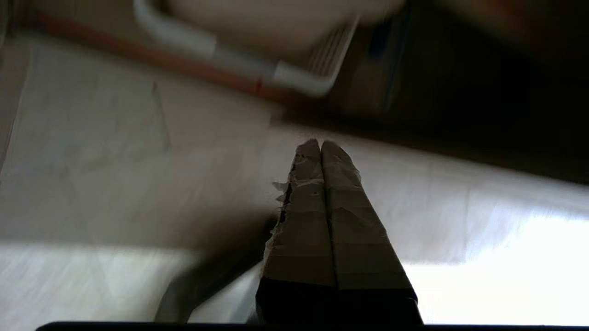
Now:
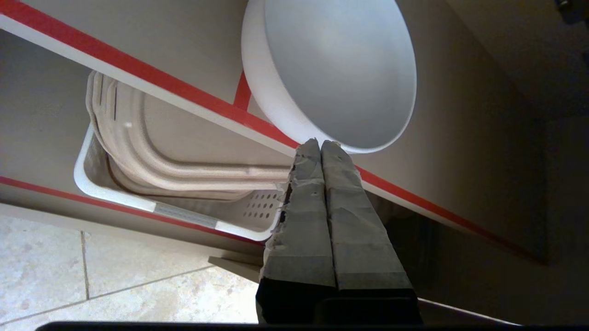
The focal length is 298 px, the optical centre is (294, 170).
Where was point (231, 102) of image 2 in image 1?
out of view
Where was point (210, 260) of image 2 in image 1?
[271, 121]
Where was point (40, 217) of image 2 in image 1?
[116, 62]
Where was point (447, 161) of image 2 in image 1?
out of view
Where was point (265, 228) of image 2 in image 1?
[326, 74]
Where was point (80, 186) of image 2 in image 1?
[140, 13]
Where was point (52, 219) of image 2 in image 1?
[125, 64]
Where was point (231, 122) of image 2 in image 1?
out of view
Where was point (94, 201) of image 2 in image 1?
[159, 52]
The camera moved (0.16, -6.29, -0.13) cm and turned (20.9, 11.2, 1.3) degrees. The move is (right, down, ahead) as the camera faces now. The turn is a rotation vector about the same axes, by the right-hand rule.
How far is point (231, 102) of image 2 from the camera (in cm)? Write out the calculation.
Same point in image 1: out of view, so can't triangulate
Depth ~ 17.9 cm
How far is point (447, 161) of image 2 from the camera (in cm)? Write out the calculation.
Same point in image 1: out of view, so can't triangulate
Depth ~ 32.4 cm
